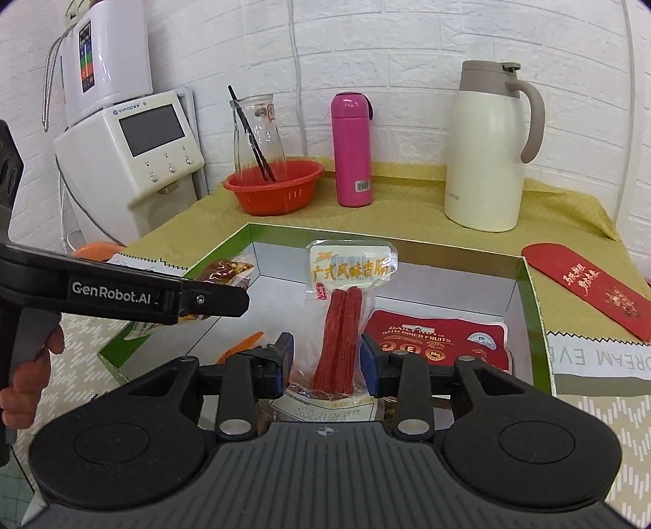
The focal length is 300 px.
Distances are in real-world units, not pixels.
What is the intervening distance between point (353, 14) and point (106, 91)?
53.3cm

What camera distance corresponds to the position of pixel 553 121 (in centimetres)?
37.3

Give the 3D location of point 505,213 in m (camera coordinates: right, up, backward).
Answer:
(0.268, 0.076, -0.396)

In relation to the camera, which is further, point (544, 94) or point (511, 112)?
point (544, 94)

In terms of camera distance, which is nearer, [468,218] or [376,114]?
[468,218]

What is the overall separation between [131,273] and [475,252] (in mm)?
244

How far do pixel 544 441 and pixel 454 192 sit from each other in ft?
1.46

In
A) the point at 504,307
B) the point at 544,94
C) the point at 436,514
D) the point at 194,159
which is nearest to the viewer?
the point at 436,514

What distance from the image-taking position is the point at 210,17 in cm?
48.3

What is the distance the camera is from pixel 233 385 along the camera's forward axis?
0.07 metres

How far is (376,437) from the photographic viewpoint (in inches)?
2.14

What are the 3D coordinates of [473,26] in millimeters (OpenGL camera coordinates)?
(247, 401, -346)

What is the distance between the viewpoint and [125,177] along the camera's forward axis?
503 mm

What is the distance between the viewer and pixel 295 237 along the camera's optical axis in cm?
30.3

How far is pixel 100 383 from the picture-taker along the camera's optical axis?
0.706 ft

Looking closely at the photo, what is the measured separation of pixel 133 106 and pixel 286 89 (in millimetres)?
340

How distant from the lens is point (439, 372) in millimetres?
84

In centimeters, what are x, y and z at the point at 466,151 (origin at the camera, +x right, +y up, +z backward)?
(20.3, 16.5, -38.7)

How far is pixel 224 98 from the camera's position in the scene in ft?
1.95

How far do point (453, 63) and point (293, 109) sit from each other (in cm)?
32.4

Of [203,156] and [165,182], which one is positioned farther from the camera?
[203,156]

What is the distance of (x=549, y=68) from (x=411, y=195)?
37.0 centimetres

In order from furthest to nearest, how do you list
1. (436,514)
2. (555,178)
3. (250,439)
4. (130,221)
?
(130,221), (555,178), (250,439), (436,514)
